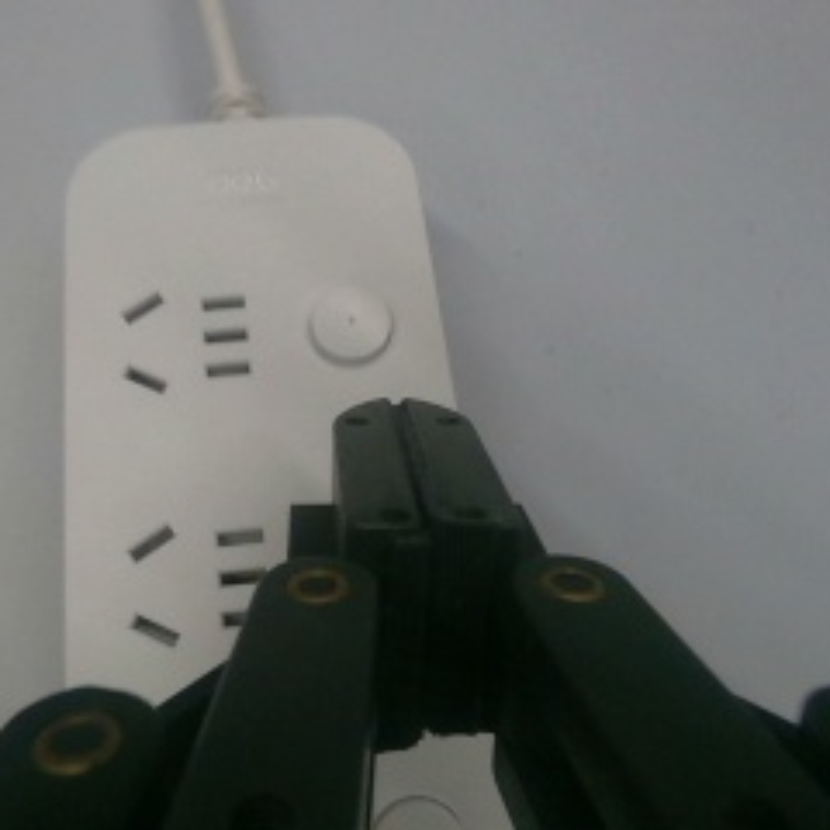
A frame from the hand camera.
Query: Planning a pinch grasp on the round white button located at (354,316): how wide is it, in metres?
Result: Approximately 0.015 metres
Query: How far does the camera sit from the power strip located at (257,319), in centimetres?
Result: Approximately 13.4 centimetres
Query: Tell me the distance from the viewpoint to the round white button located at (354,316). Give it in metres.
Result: Approximately 0.134 metres
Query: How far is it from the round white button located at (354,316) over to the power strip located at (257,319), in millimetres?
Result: Approximately 17 millimetres
